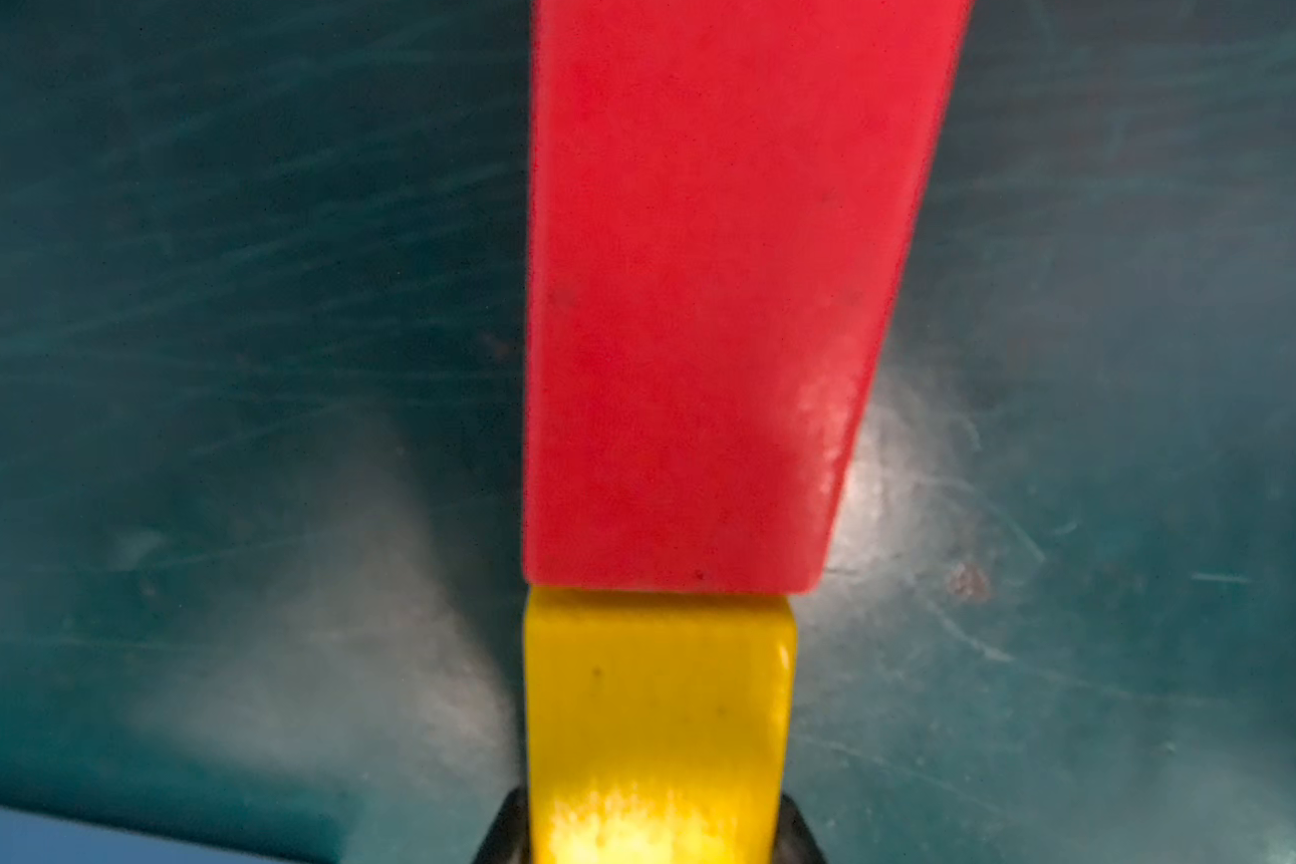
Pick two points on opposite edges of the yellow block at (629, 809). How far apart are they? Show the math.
Actual size: about 2.8 cm
Opposite edges: (529, 806), (776, 815)
Apparent size = sqrt((776 - 529)^2 + (815 - 806)^2) = 247 px
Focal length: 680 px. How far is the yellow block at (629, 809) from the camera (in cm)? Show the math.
Depth = focal length * actual size / apparent size = 680 * 2.8 / 247 = 7.7 cm
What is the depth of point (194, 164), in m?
0.06
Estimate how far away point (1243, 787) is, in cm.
11.0
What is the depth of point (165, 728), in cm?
9.0
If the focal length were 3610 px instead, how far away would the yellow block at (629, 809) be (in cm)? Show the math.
Depth = focal length * actual size / apparent size = 3610 * 2.8 / 247 = 40.9 cm
